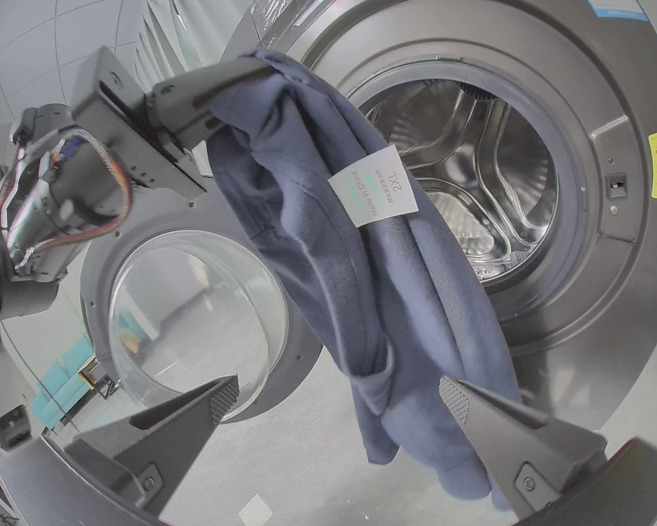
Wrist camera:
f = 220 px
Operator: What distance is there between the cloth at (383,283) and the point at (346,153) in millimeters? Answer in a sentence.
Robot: I get 69 mm.
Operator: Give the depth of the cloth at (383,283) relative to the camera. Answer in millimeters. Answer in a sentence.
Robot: The cloth at (383,283) sits about 116 mm away.
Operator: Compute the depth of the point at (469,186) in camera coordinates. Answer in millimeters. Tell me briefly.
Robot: 402 mm or so.
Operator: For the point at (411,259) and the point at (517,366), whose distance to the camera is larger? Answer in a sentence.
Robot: The point at (517,366) is deeper.
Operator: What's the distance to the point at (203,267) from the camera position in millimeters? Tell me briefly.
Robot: Maybe 295 mm.
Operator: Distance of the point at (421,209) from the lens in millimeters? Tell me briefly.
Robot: 93 mm or so.
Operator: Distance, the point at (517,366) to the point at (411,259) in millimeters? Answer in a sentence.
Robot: It comes to 307 mm.
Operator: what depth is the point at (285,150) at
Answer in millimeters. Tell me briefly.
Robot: 91 mm from the camera.
